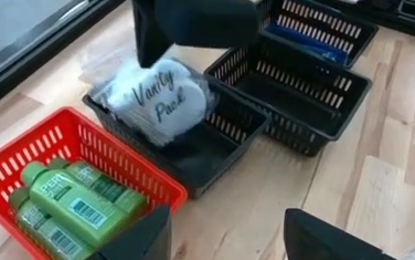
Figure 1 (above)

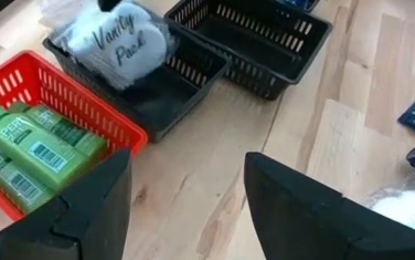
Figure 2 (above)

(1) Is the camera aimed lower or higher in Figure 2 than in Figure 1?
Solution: lower
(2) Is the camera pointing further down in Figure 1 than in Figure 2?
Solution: no
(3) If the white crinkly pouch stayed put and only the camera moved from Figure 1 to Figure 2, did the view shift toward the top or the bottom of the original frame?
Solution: the bottom
